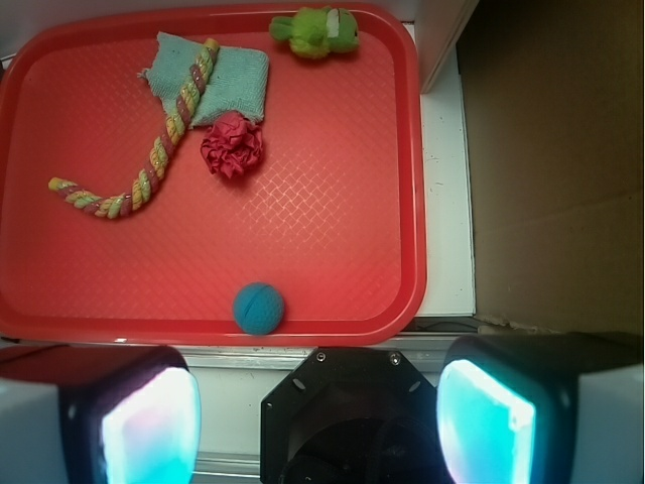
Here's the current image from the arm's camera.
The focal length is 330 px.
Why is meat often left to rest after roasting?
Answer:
Resting helps the meat keep its juices when it is cut.
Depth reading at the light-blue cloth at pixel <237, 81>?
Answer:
300 mm
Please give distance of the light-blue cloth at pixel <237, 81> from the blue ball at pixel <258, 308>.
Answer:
205 mm
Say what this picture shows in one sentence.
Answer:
It shows a red tray seen from above, holding a rope, a cloth, a crumpled red item, a green toy and a blue ball.
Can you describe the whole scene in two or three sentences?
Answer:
A red tray with a raised rim holds a twisted multicolored rope lying partly over a light blue-green cloth, with a crumpled red item beside it. A green toy is near the top edge of the tray and a blue ball is near the bottom edge. Brown cardboard is on the right, and dark gripper parts with glowing bluish pads are at the bottom.
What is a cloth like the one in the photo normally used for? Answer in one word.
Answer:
Wiping
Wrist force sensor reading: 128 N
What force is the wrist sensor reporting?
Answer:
The wrist sensor is reporting 128 N.
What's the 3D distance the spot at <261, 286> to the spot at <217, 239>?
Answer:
66 mm
